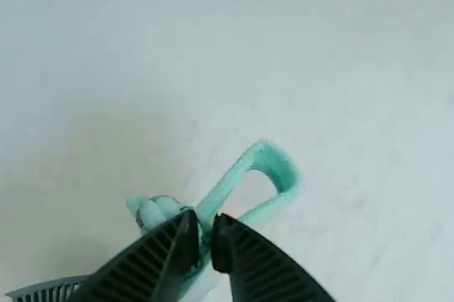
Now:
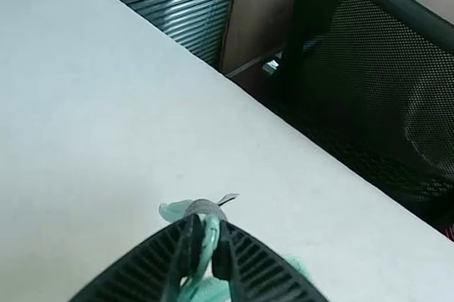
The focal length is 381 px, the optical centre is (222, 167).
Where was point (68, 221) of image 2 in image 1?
[129, 190]
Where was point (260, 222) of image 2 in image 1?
[285, 141]
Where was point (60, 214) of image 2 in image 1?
[121, 187]
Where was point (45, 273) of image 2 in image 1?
[127, 234]
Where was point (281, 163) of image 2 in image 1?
[292, 79]
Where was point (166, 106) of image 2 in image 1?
[172, 64]
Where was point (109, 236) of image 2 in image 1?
[164, 192]
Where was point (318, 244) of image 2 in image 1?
[344, 142]
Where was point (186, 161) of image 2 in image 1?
[205, 108]
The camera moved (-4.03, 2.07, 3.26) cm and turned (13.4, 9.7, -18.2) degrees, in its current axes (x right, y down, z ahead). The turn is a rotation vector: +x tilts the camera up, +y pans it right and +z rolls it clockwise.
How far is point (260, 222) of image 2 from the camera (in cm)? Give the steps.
Same point in image 1: (285, 141)
Lens distortion: small
Without the rotation = (285, 141) rotated by (-13.4, -9.7, 18.2) degrees = (212, 240)
Disparity in x = 212 - 260 = -48 px
Pixels from centre = 212 - 222 = -10 px
Depth = (focal length * move right - pixels from centre * move ahead) / disparity = (381 * (-4.03) - (-10) * 3.26) / (-48) = (-1535.43 - (-32.6)) / (-48) = -1502.83 / (-48) = 31.3 cm
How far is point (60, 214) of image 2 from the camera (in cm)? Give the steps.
Same point in image 1: (121, 187)
Lens distortion: small
Without the rotation = (121, 187) rotated by (-13.4, -9.7, 18.2) degrees = (28, 235)
Disparity in x = 28 - 60 = -32 px
Pixels from centre = 28 - 222 = -194 px
Depth = (focal length * move right - pixels from centre * move ahead) / disparity = (381 * (-4.03) - (-194) * 3.26) / (-32) = (-1535.43 - (-632.44)) / (-32) = -902.99 / (-32) = 28.2 cm
